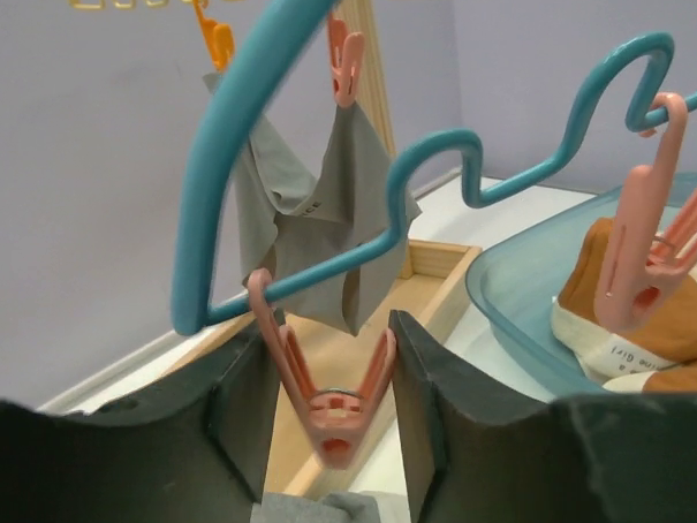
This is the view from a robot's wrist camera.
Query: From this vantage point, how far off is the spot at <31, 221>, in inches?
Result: The depth of the spot at <31, 221> is 20.6 in.
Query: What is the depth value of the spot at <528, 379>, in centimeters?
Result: The spot at <528, 379> lies at roughly 43.6 cm from the camera.
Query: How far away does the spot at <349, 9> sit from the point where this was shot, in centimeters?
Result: Relative to the camera, the spot at <349, 9> sits at a depth of 46.2 cm.
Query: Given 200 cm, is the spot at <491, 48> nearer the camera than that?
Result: Yes.
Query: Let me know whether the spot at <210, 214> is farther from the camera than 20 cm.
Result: No.
